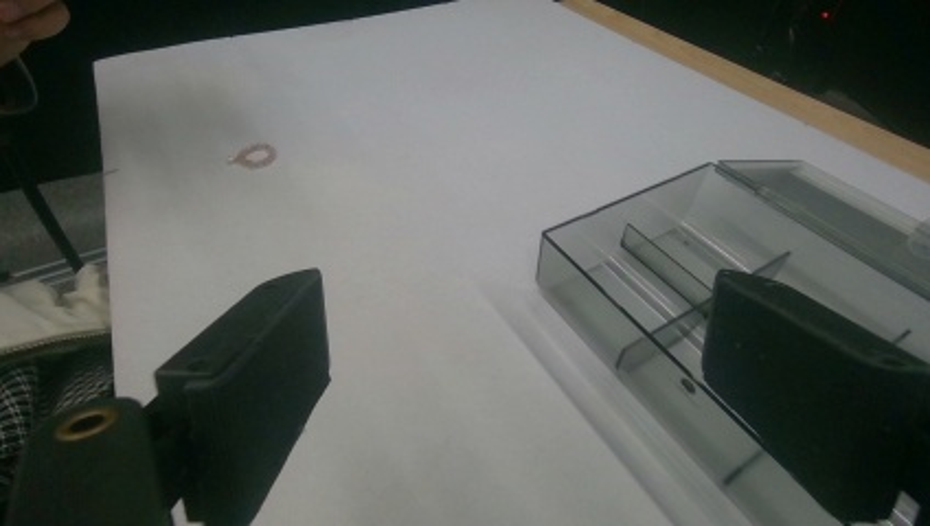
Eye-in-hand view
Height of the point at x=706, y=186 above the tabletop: 0.03 m
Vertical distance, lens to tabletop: 0.19 m
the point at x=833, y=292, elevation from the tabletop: 0.02 m
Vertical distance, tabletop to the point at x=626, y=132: 0.00 m
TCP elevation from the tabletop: 0.11 m
